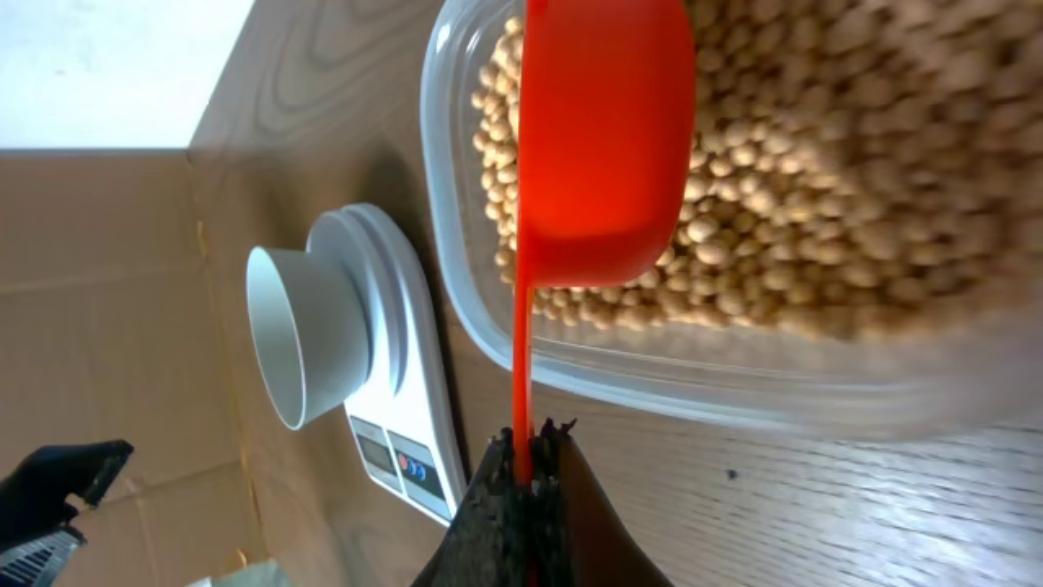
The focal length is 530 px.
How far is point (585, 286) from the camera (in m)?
0.10
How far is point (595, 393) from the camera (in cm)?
13.4
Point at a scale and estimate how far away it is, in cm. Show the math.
Location: (396, 408)
Endpoints: (353, 206), (425, 514)
Apparent size = sqrt((425 - 353)^2 + (514 - 206)^2) = 316 px
Physical size: about 22.2 cm
Distance from the camera = focal length * physical size / apparent size = 530 * 22.2 / 316 = 37.2 cm
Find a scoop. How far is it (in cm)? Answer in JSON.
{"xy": [607, 116], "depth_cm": 9.0}
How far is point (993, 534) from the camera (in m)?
0.14
